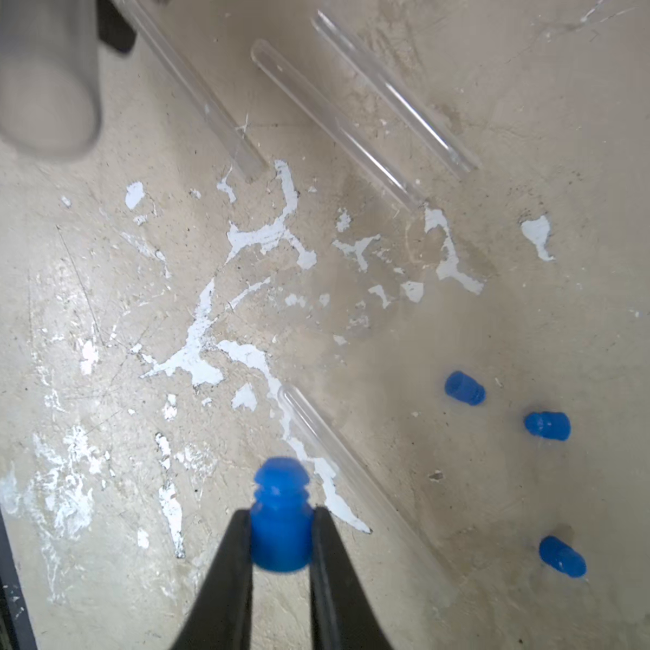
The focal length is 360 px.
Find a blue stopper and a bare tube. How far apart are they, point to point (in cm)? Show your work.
Blue stopper: at (280, 513), depth ~ 8.4 cm
Bare tube: at (295, 84), depth ~ 25.2 cm
Difference in the image plane ~ 19.5 cm
Depth difference = 25.2 - 8.4 = 16.8 cm
Distance = sqrt(difference in the image plane**2 + depth difference**2) = sqrt(19.5**2 + 16.8**2) = 25.7 cm
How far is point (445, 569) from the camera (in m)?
0.224
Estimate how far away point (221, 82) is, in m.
0.248
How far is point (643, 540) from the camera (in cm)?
23.4
